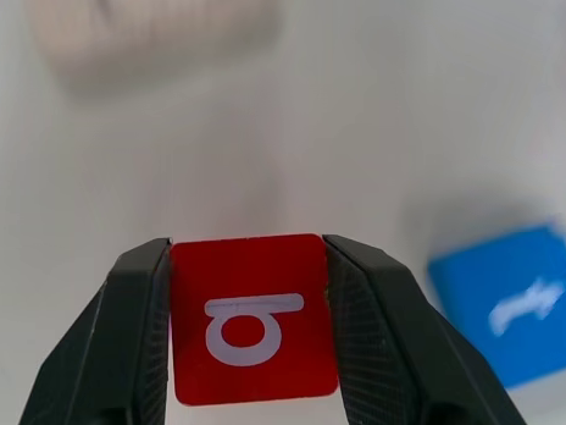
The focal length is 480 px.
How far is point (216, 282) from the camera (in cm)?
9.7
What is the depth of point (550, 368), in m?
0.112
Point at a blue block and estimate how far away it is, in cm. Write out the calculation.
Pixel: (511, 291)
Opposite edges: (492, 240), (547, 374)
Span in the image = √((547 - 492)² + (374 - 240)²) = 145 px
True span ≈ 3.3 cm
Distance = focal length · true span / span in the image = 480 · 3.3 / 145 = 10.9 cm
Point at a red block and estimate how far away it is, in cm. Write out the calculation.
Pixel: (250, 315)
Opposite edges: (245, 240), (257, 399)
Span in the image = √((257 - 245)² + (399 - 240)²) = 159 px
True span ≈ 3.1 cm
Distance = focal length · true span / span in the image = 480 · 3.1 / 159 = 9.4 cm
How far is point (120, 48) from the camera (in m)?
0.133
